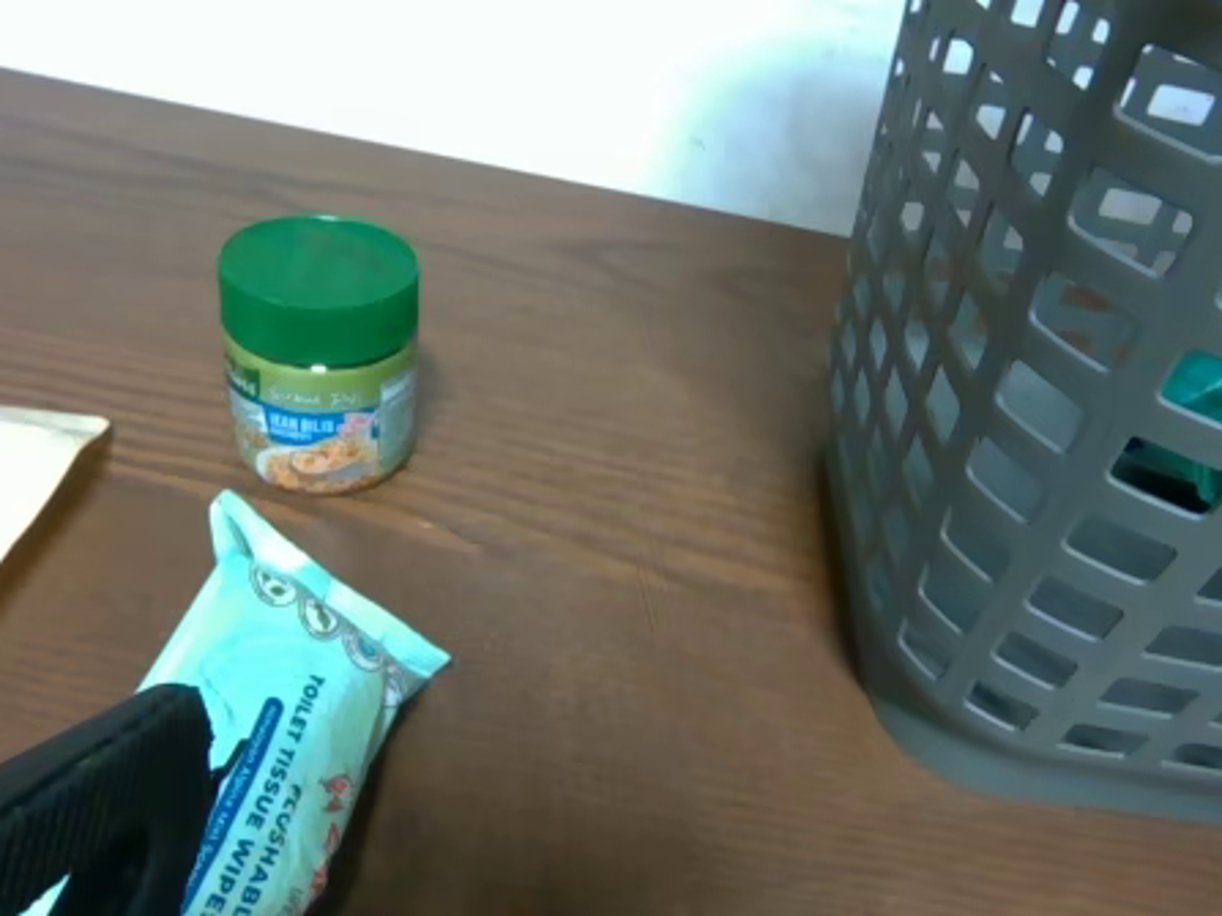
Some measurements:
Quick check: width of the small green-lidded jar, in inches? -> ~2.3 in
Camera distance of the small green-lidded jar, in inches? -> ~11.7 in
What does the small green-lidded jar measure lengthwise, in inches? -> ~3.9 in
